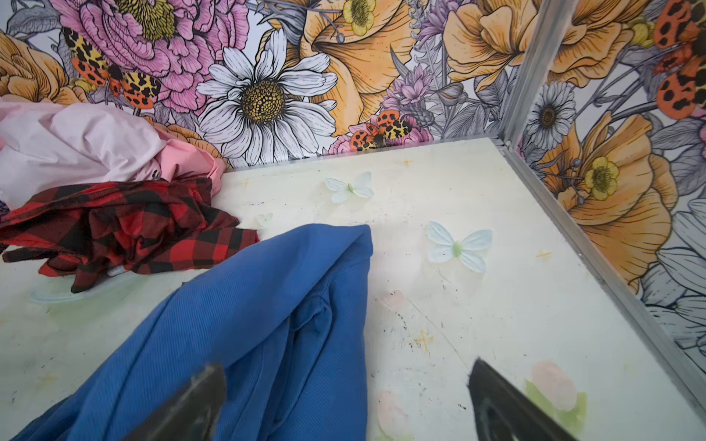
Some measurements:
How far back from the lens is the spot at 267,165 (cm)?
roughly 64 centimetres
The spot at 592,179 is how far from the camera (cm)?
roughly 42 centimetres
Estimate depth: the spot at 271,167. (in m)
roughly 0.64 metres
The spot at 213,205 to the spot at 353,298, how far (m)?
roughly 0.42 metres
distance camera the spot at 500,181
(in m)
roughly 0.49 metres
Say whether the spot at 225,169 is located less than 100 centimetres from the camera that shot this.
yes
